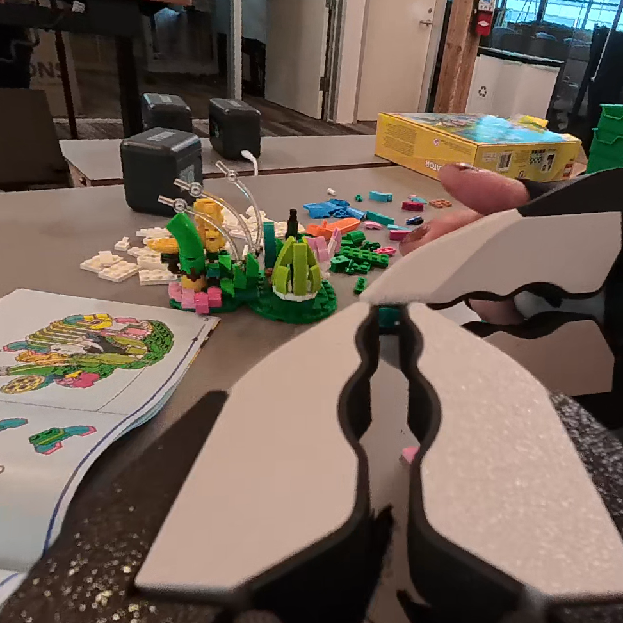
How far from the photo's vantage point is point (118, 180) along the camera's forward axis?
0.576 meters

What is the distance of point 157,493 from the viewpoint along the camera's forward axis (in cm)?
7.7

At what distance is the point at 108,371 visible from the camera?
0.287 meters

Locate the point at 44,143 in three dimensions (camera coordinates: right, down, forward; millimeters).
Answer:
(-274, -173, 608)

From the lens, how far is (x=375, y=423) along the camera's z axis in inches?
10.30

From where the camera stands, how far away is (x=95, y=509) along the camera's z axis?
7.6 centimetres

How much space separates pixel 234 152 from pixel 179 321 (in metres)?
0.396

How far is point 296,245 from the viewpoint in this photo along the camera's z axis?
0.325 meters

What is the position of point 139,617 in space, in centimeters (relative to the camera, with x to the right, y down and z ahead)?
(-2.0, 3.6, 6.1)

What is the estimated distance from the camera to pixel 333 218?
53.5cm

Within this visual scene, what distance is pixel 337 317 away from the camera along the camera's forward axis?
118 millimetres

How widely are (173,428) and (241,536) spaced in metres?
0.027

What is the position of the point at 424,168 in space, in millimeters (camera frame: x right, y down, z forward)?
(164, -197, 722)

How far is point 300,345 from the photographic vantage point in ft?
0.359
